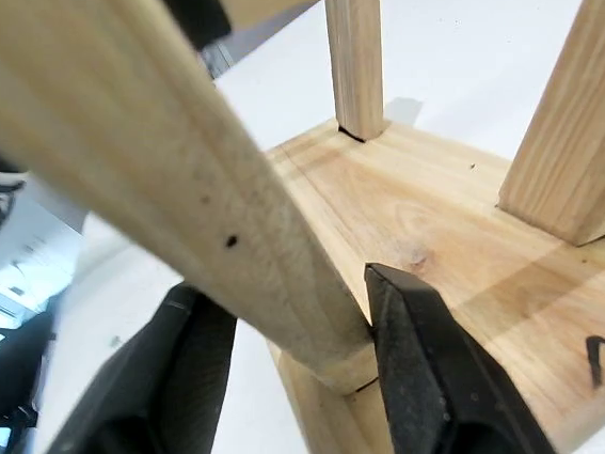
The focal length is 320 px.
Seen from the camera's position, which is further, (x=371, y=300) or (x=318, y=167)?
(x=318, y=167)

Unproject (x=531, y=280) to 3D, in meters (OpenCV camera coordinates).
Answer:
(0.088, 0.021, 0.123)

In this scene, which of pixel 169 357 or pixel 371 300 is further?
pixel 371 300

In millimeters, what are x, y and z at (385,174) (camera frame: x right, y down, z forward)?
(54, -33, 211)

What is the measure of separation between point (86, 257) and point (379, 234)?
1.367ft

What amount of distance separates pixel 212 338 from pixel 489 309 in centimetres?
10.1

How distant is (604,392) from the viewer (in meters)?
0.090

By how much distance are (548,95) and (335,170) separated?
0.134 meters

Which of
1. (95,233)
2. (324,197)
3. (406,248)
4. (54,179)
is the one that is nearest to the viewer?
(54,179)

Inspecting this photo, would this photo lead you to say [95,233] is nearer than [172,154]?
No

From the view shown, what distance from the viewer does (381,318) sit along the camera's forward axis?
9.1 cm

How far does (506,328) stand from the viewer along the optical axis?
0.368ft

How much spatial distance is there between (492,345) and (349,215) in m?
0.103

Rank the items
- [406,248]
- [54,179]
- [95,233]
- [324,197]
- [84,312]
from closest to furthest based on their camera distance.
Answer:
[54,179]
[406,248]
[324,197]
[84,312]
[95,233]

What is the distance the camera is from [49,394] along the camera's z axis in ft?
0.848

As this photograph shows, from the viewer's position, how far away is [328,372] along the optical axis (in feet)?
0.327

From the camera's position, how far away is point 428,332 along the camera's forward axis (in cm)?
6.7

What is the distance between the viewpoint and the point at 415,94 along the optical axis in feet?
0.994

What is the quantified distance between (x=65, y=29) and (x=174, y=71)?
0.042ft

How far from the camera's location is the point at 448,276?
0.447 ft

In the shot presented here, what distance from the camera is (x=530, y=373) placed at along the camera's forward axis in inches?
3.90

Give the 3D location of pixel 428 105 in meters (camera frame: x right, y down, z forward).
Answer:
(0.107, -0.103, 0.282)

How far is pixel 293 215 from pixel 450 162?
0.164 m
